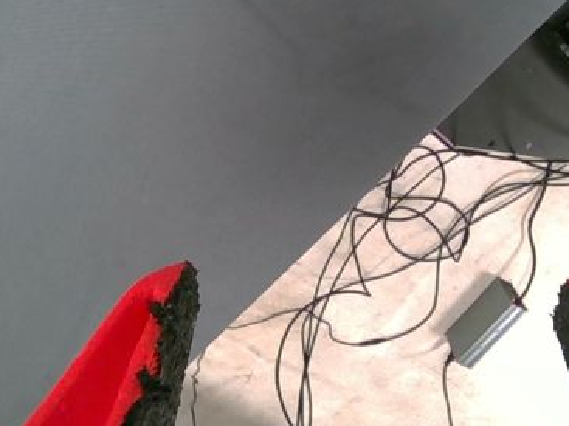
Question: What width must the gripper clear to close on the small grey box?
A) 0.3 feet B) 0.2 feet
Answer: A) 0.3 feet

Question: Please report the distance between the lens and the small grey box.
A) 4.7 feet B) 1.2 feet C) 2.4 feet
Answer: A) 4.7 feet

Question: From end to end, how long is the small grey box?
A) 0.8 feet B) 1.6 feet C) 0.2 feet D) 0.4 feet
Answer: A) 0.8 feet

